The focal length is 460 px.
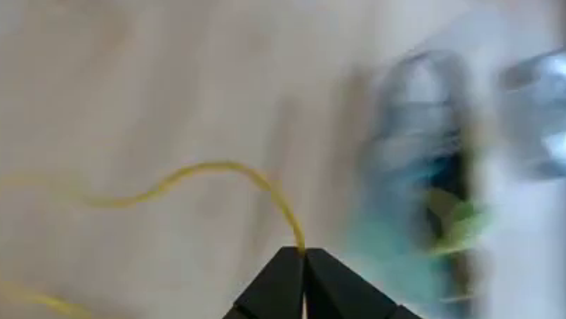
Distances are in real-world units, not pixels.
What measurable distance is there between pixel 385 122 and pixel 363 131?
0.025 metres

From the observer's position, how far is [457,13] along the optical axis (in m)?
0.415

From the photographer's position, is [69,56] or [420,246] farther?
[420,246]

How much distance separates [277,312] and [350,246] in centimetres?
21.4

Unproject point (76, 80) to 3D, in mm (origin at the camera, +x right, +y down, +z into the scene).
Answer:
(-90, -34, 199)

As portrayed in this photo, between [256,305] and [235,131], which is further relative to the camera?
[235,131]

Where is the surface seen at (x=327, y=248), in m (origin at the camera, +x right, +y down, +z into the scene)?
(0.026, 0.052, 0.267)

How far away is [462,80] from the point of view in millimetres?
399

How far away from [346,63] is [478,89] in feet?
0.544

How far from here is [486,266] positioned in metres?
0.368

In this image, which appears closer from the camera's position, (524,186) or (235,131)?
(235,131)

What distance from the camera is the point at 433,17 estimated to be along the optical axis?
1.276 ft

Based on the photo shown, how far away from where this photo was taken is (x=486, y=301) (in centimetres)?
35.8

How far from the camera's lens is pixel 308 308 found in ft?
0.302

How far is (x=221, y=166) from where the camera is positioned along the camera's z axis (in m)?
0.234

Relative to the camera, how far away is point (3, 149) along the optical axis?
17.5 centimetres

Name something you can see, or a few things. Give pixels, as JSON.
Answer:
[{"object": "thin yellow band", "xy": [115, 204]}]

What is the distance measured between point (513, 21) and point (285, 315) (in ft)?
1.644
